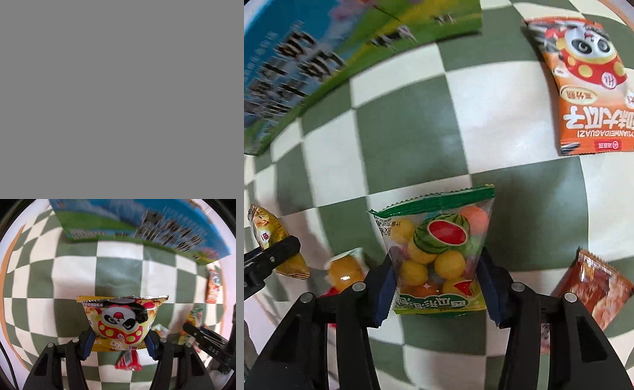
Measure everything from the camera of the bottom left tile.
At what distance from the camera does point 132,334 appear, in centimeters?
8 cm
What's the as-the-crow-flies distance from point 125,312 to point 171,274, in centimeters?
14 cm
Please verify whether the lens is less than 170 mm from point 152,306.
yes
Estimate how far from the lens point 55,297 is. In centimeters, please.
13 cm
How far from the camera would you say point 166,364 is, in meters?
0.04 m
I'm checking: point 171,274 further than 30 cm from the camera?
no
